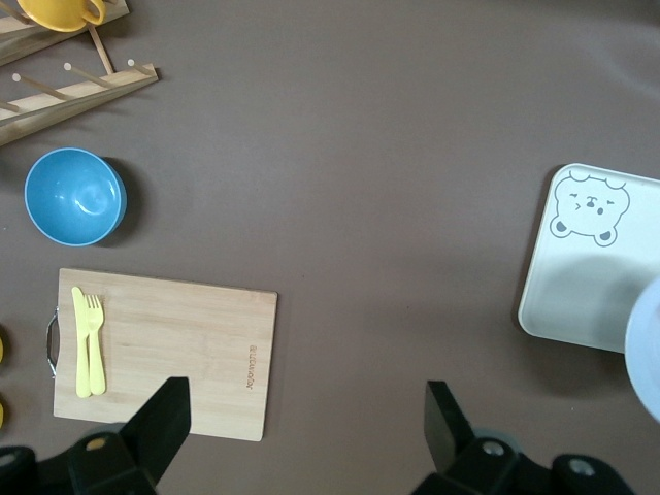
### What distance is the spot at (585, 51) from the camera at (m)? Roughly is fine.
0.58

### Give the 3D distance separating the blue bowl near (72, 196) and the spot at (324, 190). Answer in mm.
369

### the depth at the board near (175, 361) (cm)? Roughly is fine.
61

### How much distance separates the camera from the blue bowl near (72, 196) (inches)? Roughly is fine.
23

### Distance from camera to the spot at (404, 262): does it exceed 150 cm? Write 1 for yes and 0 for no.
0

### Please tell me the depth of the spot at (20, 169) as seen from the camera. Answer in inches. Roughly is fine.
24

